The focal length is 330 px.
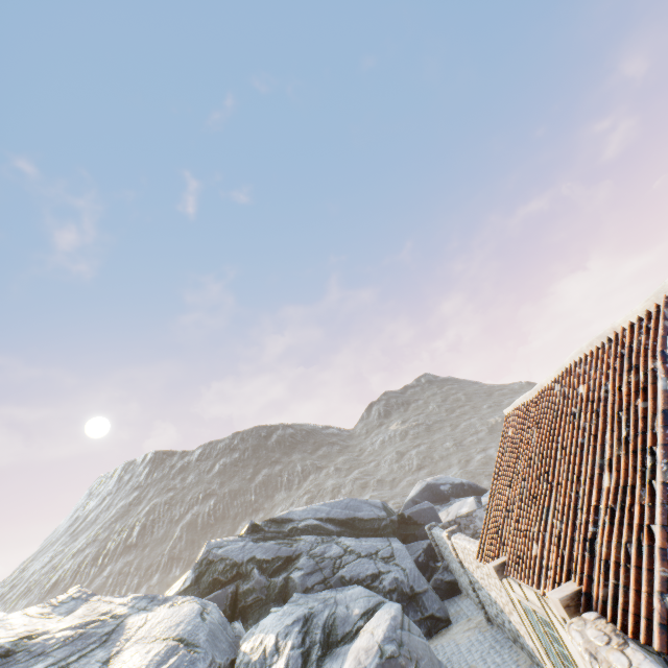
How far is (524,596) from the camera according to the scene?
651 cm

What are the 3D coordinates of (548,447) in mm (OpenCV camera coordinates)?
(4405, 2326, 6859)

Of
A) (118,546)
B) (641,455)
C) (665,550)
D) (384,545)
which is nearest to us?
(665,550)

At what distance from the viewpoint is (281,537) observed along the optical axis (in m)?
20.0

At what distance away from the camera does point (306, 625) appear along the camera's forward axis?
11266 millimetres

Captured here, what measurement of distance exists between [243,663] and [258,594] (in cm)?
630

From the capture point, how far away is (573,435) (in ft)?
19.7

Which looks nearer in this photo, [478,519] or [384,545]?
[384,545]

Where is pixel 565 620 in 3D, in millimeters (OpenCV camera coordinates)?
(3561, 4413, 5145)

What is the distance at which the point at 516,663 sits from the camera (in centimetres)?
963

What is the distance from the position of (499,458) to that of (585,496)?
16.9 ft

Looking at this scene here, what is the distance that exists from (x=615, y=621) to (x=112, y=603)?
54.5 feet

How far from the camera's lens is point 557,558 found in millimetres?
5223

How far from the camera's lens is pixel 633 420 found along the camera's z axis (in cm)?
449

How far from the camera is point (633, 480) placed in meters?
4.14

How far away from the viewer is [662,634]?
3.12 meters

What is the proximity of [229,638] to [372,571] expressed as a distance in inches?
271

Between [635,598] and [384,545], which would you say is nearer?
[635,598]

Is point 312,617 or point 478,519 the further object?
point 478,519

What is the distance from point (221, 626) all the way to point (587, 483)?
515 inches

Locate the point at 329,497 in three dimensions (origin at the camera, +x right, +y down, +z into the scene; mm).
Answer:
(-945, 32859, 67188)

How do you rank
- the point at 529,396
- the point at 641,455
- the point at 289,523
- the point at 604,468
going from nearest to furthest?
1. the point at 641,455
2. the point at 604,468
3. the point at 529,396
4. the point at 289,523

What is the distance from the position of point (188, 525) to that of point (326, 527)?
237 feet
